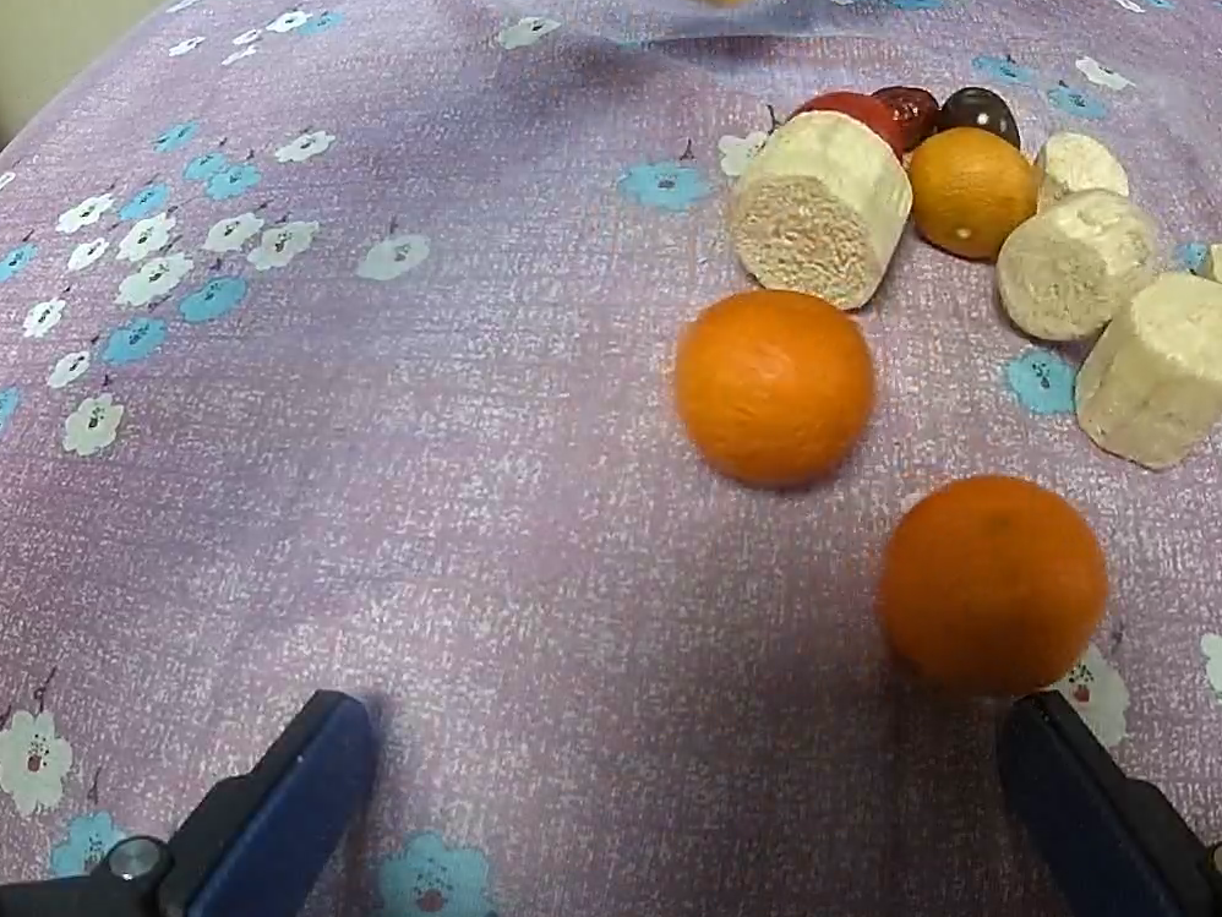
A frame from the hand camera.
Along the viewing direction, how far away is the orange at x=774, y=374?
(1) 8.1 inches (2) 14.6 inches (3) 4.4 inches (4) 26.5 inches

3

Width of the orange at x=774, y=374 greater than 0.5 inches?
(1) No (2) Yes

2

